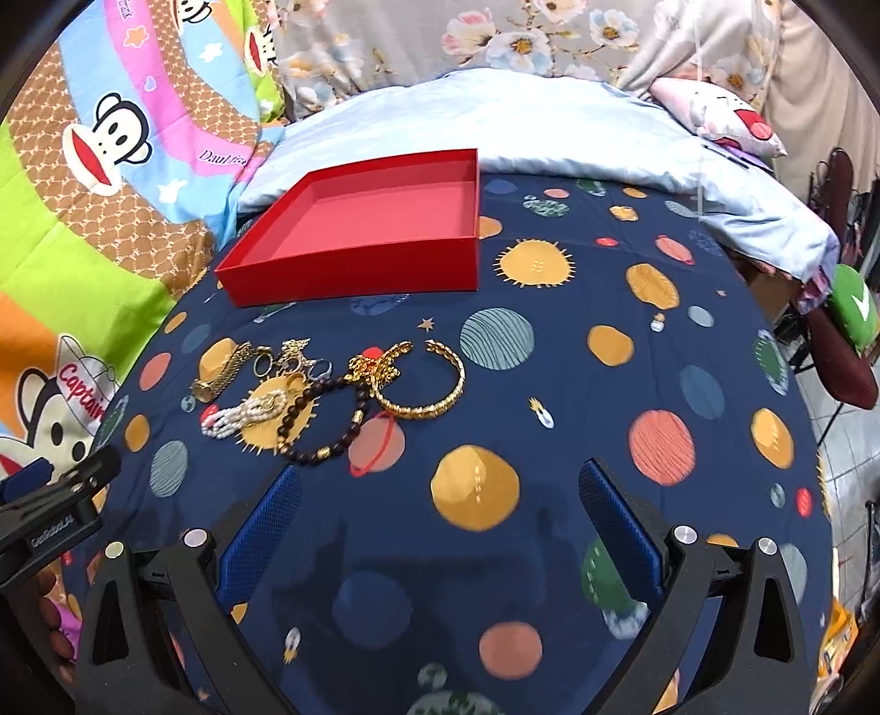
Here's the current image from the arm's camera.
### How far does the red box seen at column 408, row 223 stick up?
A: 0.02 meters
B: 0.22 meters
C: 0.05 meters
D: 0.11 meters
C

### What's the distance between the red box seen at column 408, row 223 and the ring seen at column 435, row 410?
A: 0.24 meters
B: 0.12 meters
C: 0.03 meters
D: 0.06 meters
A

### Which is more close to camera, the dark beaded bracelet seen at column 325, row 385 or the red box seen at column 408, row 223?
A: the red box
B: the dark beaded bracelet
B

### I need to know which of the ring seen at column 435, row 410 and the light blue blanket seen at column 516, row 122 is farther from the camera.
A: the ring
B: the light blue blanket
B

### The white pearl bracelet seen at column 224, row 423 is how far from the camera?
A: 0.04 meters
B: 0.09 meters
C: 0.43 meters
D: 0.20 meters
D

